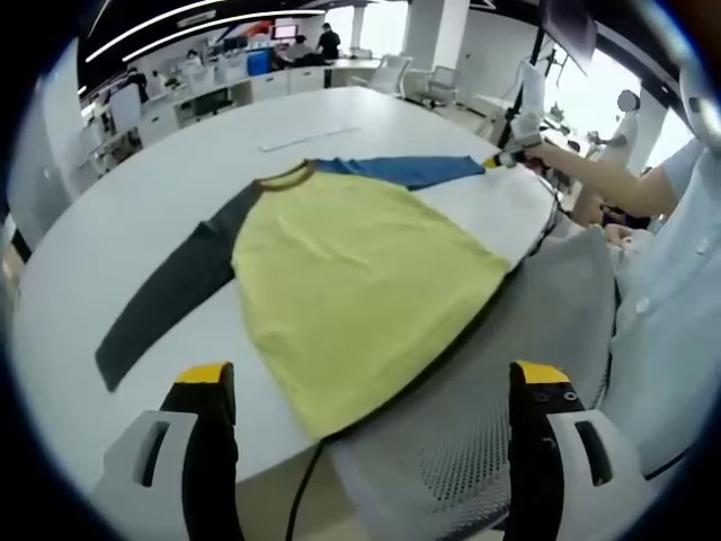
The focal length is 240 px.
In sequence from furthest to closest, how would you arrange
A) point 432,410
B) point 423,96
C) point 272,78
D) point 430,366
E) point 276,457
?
point 423,96, point 272,78, point 430,366, point 432,410, point 276,457

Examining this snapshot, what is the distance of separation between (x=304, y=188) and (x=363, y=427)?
1.310ft

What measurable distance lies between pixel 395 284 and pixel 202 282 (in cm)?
27.8

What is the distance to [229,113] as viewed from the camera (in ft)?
2.46

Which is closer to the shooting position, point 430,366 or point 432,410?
point 432,410

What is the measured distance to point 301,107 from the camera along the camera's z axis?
30.13 inches

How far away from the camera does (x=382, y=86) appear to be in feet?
6.43

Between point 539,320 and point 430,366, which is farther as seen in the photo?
point 539,320

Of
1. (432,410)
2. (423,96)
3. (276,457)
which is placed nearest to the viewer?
(276,457)

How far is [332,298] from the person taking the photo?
29.5cm

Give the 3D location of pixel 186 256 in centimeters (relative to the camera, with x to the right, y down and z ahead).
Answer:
(-29.7, -1.4, 30.4)

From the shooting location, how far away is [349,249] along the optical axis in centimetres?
34.6

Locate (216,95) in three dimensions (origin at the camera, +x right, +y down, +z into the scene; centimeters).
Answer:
(-198.7, -220.3, 202.0)

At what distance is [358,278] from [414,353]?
0.12 m

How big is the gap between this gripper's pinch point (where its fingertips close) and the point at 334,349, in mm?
142

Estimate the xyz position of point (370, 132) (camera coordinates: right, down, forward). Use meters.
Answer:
(0.001, -0.391, 0.630)

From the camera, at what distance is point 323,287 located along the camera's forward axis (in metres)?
0.30

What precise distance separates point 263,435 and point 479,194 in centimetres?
57.9

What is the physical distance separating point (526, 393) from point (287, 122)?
0.85 metres

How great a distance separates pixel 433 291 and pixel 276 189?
334mm

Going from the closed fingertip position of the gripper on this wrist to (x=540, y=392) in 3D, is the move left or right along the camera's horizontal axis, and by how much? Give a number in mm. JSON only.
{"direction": "right", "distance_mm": 72}

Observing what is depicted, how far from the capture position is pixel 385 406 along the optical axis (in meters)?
0.22

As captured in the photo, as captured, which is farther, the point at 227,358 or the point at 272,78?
the point at 272,78

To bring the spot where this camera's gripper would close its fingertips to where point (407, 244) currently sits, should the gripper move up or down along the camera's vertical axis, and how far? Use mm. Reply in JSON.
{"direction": "up", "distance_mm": 83}

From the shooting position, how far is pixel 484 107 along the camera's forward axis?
356.8 cm

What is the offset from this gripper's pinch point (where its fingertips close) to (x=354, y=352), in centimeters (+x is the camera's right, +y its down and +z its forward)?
(-1.5, 4.7, 13.1)

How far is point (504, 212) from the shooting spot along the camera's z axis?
0.46 m
